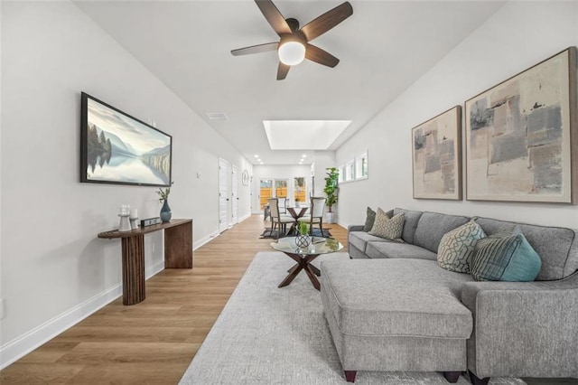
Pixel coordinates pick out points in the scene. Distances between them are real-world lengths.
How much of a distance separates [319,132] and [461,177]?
479 cm

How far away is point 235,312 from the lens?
2082mm

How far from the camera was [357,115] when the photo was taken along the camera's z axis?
472 centimetres

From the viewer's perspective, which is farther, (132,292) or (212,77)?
(212,77)

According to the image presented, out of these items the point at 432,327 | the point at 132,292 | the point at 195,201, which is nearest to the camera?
the point at 432,327

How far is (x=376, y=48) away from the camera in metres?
2.52

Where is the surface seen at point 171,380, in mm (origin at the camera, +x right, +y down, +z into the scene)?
(-688, 1100, 1346)

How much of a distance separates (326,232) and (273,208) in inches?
61.8

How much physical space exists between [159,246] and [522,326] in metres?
3.72

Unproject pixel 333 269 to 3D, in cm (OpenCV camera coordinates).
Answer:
(34, 59, 177)

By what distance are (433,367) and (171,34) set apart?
3358 millimetres

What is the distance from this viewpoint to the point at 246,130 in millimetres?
5770

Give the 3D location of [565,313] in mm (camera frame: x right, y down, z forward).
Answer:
(1426, 621, 1188)

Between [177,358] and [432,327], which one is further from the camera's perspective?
[177,358]

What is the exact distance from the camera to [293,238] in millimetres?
3162

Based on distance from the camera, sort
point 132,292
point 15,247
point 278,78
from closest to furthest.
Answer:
point 15,247, point 132,292, point 278,78

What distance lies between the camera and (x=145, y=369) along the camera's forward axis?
4.73 ft

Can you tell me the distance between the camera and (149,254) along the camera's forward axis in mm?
3074

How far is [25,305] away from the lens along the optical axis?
158 cm

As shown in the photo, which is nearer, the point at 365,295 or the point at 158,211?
the point at 365,295

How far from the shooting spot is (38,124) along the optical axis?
1.66 meters

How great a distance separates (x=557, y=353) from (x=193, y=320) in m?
2.37

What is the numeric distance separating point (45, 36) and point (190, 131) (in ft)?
8.26
